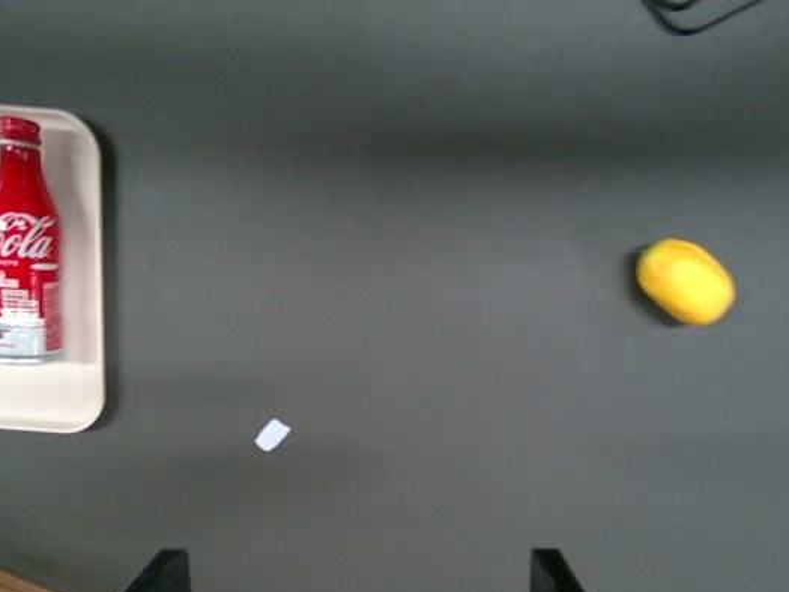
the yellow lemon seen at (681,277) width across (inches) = 2
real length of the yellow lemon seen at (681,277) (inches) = 3
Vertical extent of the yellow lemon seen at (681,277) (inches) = 2
